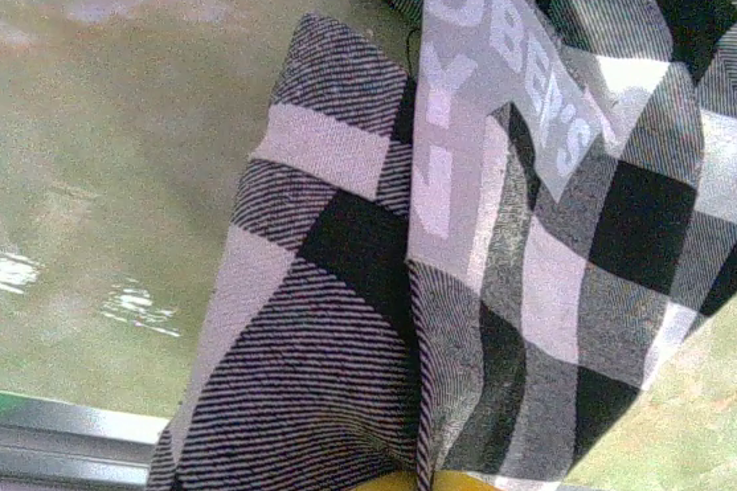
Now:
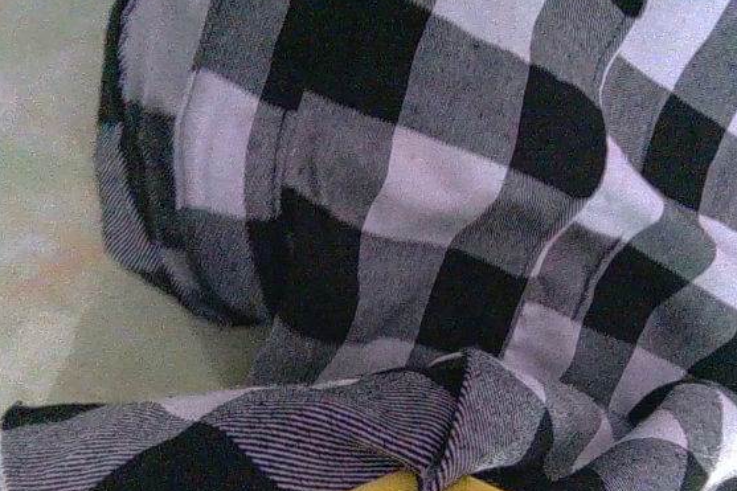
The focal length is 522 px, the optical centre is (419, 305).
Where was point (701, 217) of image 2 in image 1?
out of view
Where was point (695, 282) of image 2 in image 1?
out of view
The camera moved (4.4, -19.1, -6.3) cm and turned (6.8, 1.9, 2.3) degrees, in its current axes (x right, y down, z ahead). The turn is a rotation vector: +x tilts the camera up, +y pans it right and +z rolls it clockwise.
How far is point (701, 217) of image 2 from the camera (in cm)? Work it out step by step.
Match in image 1: out of view, so can't triangulate
Estimated depth ≈ 23.6 cm
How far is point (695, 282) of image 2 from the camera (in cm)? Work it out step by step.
Match in image 1: out of view, so can't triangulate
Estimated depth ≈ 22.8 cm
